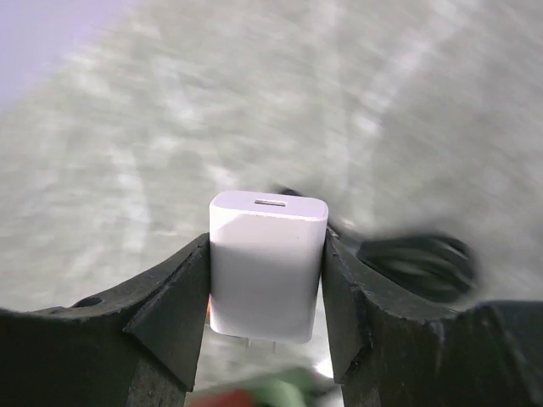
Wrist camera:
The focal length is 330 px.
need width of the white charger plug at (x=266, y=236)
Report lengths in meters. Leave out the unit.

0.043

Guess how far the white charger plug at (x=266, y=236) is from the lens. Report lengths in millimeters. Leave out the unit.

125

